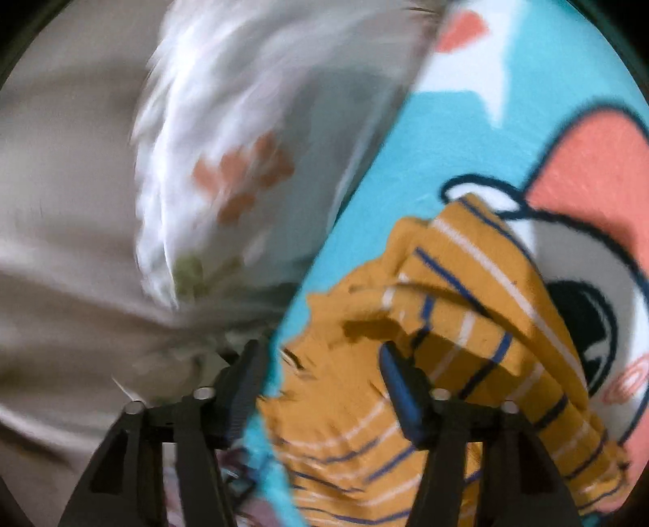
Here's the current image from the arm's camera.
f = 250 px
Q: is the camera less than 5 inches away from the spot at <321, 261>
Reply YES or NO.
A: NO.
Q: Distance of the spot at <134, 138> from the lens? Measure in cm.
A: 14.7 centimeters or so.
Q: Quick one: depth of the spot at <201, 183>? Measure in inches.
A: The depth is 6.4 inches.
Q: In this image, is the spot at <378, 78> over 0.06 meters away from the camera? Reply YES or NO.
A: YES.
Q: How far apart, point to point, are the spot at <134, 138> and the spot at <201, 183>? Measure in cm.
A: roughly 9.4 centimeters
